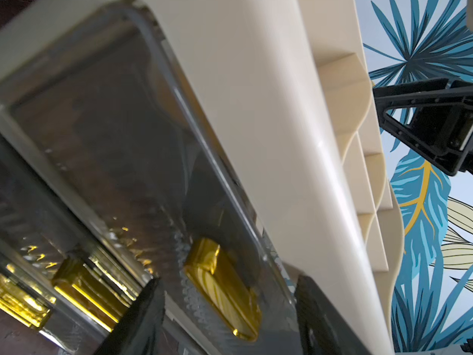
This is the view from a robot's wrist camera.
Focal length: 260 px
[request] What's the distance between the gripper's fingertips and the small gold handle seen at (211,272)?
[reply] 0.3 in
